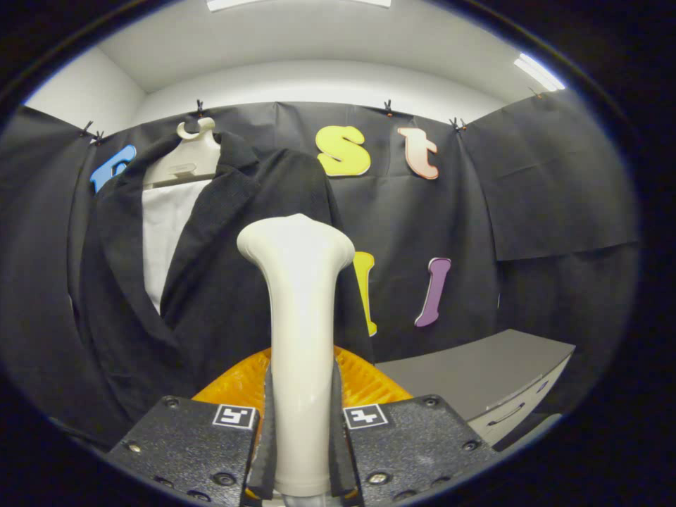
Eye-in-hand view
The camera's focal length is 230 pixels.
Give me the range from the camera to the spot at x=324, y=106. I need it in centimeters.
About 75.7 cm
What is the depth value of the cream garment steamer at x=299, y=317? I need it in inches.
About 4.6 in
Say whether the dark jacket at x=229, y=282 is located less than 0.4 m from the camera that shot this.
Yes
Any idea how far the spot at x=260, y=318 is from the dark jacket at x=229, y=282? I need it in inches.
About 2.3 in
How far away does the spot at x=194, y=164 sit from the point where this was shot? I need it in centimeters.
About 26.3 cm
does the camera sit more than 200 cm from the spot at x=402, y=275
No
